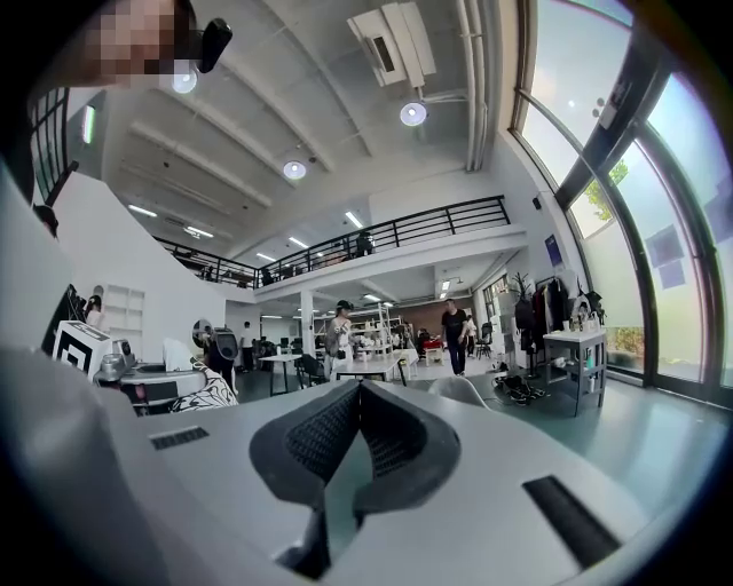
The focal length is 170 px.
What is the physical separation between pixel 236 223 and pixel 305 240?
3.17 metres

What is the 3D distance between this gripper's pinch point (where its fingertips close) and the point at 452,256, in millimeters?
3594

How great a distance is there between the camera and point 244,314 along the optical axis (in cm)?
560.8

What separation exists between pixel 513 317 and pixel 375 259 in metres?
3.16

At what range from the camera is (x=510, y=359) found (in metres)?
3.00

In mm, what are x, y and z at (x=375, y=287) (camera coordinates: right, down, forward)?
(397, -270, 5178)

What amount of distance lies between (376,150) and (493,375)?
6172mm

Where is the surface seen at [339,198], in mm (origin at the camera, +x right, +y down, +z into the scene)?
(-660, -2918, 4695)

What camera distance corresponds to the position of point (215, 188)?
4.29 meters

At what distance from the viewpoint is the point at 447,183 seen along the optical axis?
141.21 inches

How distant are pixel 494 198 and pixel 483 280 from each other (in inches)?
119.68

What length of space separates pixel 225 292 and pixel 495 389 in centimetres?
678.1

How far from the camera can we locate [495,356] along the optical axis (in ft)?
14.37

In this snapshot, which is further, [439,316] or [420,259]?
[439,316]

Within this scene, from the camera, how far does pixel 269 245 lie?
24.283 feet

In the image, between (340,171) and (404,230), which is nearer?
(404,230)

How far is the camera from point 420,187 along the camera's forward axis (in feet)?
12.64

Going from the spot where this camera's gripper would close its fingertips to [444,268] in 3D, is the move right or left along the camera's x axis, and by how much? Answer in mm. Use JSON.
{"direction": "right", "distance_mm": 2245}

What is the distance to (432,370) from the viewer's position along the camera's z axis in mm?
4384

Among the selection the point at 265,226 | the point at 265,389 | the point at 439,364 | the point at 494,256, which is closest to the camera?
the point at 265,389

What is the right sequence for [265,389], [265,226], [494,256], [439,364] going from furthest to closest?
1. [265,226]
2. [439,364]
3. [494,256]
4. [265,389]

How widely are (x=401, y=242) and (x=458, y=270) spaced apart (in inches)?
85.16

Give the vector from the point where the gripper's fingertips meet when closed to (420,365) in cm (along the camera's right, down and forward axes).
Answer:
(193.7, 220.2, 516.6)

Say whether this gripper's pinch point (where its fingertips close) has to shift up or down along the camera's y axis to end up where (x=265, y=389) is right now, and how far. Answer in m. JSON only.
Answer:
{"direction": "down", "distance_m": 1.914}

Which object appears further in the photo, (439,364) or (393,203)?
(439,364)

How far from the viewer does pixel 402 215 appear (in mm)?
3940

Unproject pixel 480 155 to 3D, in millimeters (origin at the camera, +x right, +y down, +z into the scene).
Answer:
(2723, -3263, 2834)
